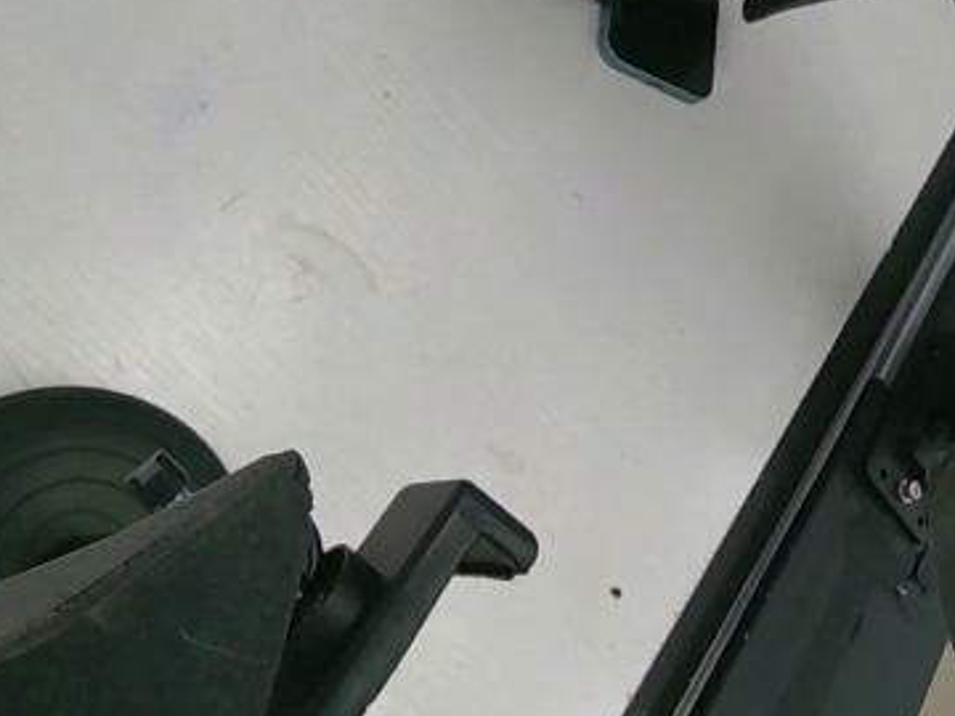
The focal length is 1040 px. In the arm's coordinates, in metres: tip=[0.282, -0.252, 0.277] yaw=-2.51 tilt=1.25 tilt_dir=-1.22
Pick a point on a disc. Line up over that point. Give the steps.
Disc: pixel (11, 486)
Going straight down, the gripper lands at: (123, 565)
Error right in the image ≈ -0.038 m
Error up in the image ≈ 0.021 m
Image right, in the arm's axes = (cos(yaw), sin(yaw)) = (cos(-2.51), sin(-2.51)) = (-0.807, -0.590)
Image up, in the arm's axes = (-sin(yaw), cos(yaw)) = (0.590, -0.807)
Move = error right × image right + error up × image up = -0.038 × (-0.807, -0.590) + 0.021 × (0.590, -0.807) = (0.043, 0.005) m
Target = tip + move = (0.282, -0.252) + (0.043, 0.005) = (0.325, -0.247) m
Distance to move = √(0.043² + 0.005²) = 0.043 m
Lined up before moving (within 0.02 m)? 0.043 ≥ 0.02, so no
